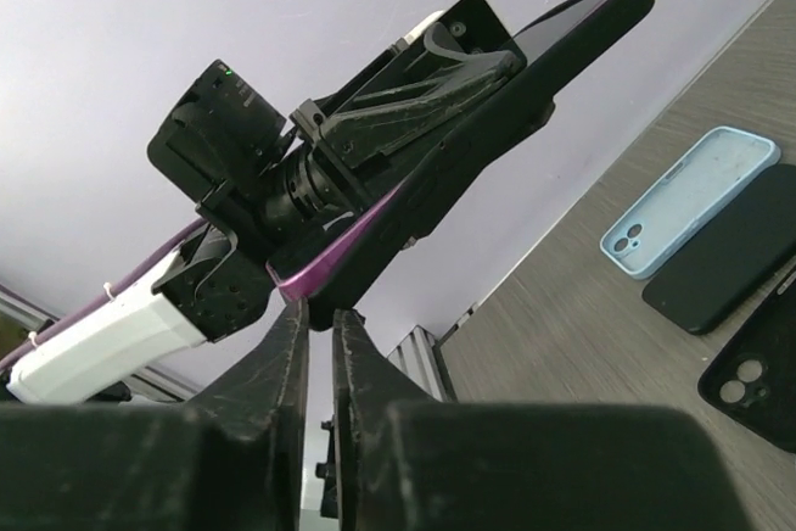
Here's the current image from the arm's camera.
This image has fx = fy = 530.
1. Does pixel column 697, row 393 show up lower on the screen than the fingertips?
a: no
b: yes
b: yes
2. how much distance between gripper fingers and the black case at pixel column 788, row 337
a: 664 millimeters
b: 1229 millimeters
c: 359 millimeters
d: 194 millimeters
c: 359 millimeters
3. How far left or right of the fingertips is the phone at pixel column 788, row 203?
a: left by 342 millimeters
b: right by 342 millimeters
b: right by 342 millimeters
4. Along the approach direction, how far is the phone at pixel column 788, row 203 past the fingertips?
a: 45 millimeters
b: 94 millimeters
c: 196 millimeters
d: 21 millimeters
c: 196 millimeters
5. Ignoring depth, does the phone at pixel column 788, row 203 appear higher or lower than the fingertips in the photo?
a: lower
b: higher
b: higher
